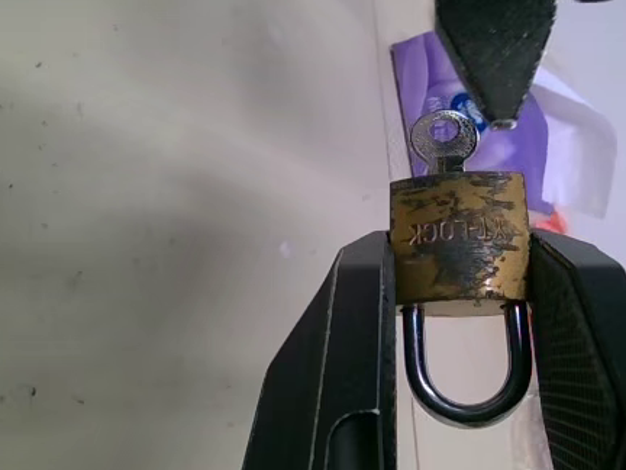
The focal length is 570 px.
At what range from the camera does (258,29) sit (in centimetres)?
23.5

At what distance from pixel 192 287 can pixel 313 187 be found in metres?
0.087

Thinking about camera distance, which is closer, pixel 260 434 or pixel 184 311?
pixel 260 434

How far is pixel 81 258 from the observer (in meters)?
0.139

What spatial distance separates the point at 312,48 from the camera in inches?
10.76

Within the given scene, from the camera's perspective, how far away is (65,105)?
14.6 cm

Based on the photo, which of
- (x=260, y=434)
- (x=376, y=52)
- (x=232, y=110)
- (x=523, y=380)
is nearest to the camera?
(x=260, y=434)

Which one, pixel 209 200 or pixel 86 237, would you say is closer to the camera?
pixel 86 237

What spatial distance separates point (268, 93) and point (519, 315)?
0.164m

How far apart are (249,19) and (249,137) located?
0.184ft

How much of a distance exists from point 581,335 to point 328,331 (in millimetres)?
31

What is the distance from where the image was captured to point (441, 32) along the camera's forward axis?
11.3 centimetres

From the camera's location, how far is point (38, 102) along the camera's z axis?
14.0cm

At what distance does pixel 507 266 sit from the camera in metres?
0.089

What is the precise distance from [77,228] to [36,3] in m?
0.059

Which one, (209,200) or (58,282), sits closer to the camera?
(58,282)

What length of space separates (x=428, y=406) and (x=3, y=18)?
0.425ft

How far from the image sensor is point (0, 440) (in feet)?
0.378

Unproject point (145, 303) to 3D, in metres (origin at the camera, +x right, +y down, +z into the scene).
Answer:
(-0.042, 0.017, 0.150)

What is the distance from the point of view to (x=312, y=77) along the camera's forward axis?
264mm

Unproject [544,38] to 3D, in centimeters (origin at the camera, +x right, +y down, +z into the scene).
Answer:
(4.6, -3.9, 10.8)

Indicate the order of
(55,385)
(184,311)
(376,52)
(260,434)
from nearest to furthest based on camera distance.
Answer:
(260,434)
(55,385)
(184,311)
(376,52)

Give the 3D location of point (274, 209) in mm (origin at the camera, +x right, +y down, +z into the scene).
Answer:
(-14, -9, 211)
